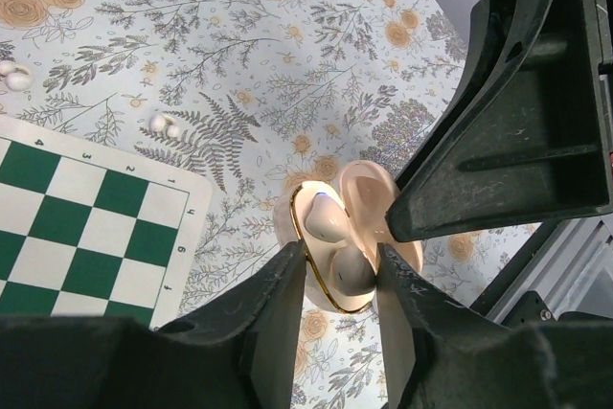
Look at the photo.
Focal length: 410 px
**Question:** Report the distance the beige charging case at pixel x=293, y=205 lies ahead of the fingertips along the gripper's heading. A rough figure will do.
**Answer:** 1 centimeter.

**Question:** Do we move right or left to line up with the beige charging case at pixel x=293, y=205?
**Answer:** left

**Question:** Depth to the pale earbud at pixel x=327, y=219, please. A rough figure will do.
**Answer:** Maybe 14 centimeters.

